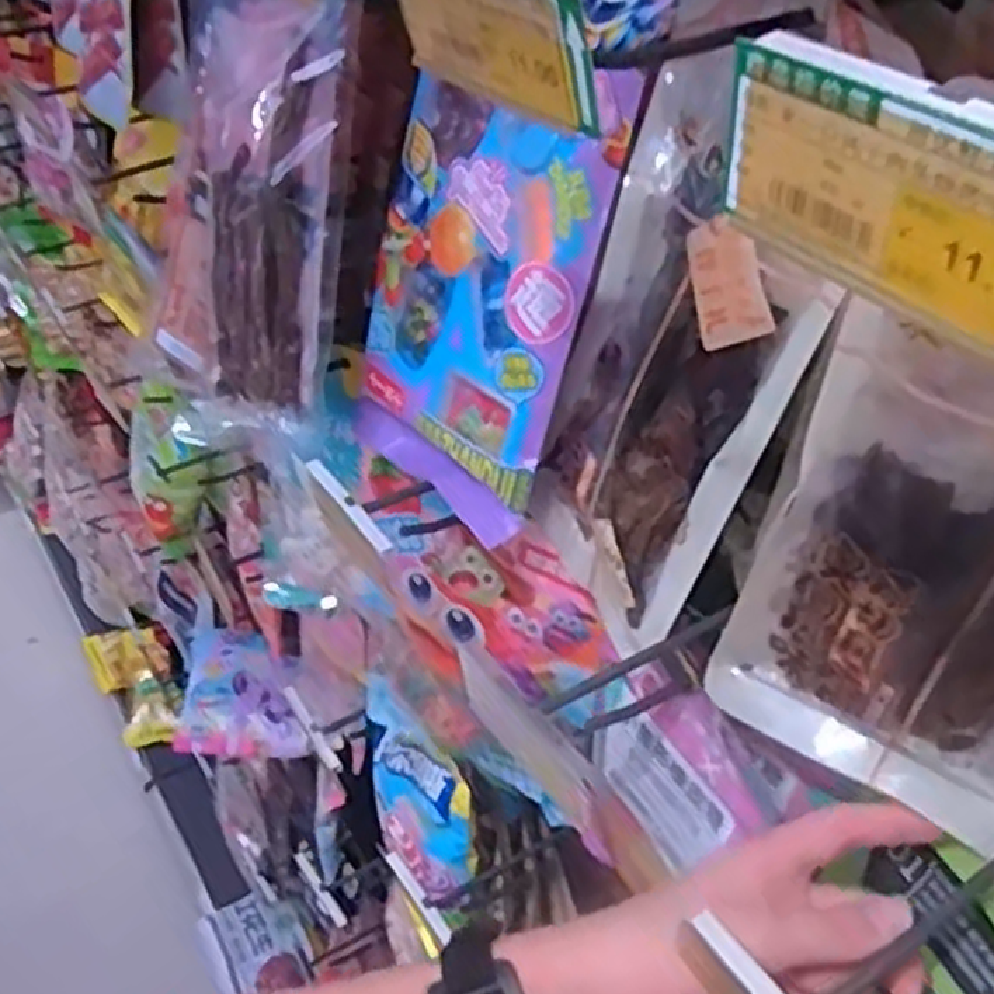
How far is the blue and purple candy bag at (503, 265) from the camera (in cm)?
52.4
